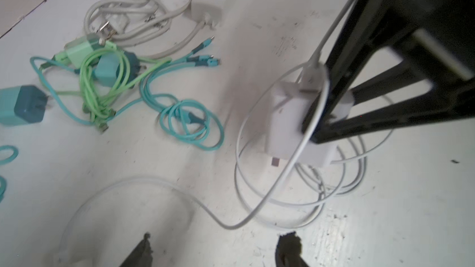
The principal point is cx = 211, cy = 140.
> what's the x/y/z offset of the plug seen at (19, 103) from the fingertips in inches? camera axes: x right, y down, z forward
-9.1, -3.6, 5.3
